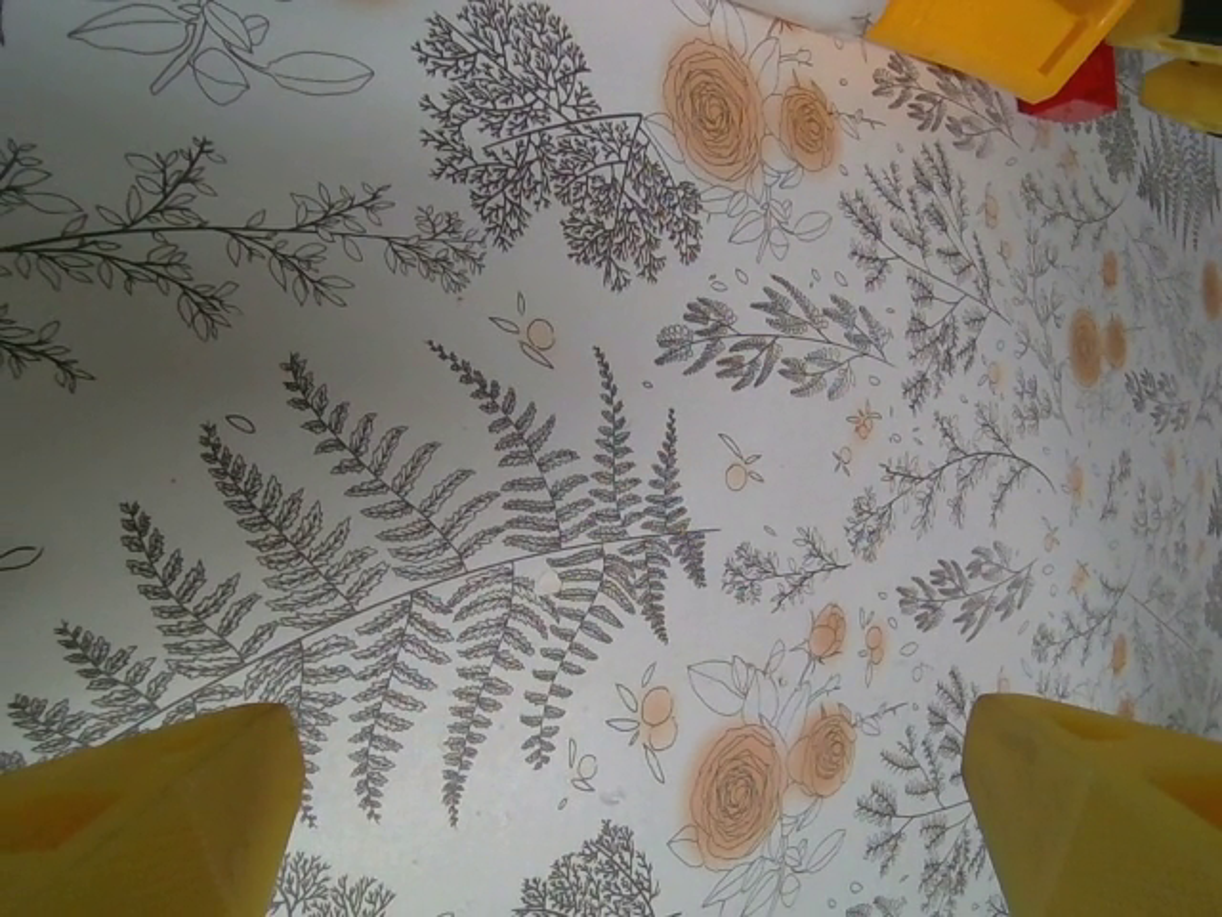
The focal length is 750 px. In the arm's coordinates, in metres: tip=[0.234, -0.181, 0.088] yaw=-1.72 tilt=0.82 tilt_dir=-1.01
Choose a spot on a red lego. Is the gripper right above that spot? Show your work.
Red lego: pixel (1089, 96)
Going straight down, the gripper lands at: (400, 644)
Error right in the image ≈ 0.297 m
Error up in the image ≈ 0.198 m
Image right, in the arm's axes = (cos(yaw), sin(yaw)) = (cos(-1.72), sin(-1.72)) = (-0.149, -0.989)
Image up, in the arm's axes = (-sin(yaw), cos(yaw)) = (0.989, -0.149)
Move = error right × image right + error up × image up = 0.297 × (-0.149, -0.989) + 0.198 × (0.989, -0.149) = (0.152, -0.323) m
Target = tip + move = (0.234, -0.181) + (0.152, -0.323) = (0.386, -0.504) m
Length of the move = √(0.152² + (-0.323)²) = 0.357 m
Lined up (within 0.02 m)? 0.357 ≥ 0.02, so no
